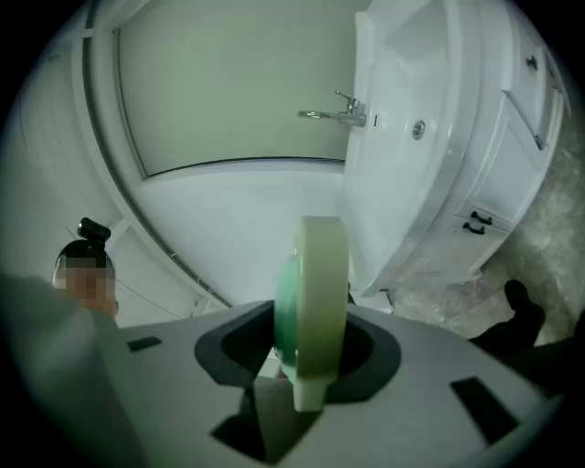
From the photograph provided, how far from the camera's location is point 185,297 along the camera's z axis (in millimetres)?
1937

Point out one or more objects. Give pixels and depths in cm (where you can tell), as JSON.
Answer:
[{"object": "sink", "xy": [410, 201]}, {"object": "dish", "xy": [314, 303], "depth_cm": 6.8}]

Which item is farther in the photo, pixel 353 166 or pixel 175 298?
pixel 175 298

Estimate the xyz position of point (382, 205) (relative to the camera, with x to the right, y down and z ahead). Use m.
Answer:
(0.314, -0.097, 0.444)

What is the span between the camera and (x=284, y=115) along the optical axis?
1.938 feet

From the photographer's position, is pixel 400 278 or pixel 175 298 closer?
pixel 400 278

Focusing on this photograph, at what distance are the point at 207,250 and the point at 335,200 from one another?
139.0cm

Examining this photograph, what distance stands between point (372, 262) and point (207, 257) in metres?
1.692

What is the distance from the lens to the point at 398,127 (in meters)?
0.358

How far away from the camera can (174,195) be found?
850 millimetres

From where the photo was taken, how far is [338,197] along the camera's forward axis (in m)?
0.746

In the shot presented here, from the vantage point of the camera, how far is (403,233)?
0.773 feet

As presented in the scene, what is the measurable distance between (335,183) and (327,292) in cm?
70.9

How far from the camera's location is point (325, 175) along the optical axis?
66.2 cm

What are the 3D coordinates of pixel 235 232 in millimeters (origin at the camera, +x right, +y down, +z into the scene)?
(-487, 5, 1073)

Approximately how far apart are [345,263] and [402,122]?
1.998 feet

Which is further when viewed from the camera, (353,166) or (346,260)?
(353,166)

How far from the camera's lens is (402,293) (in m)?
1.082
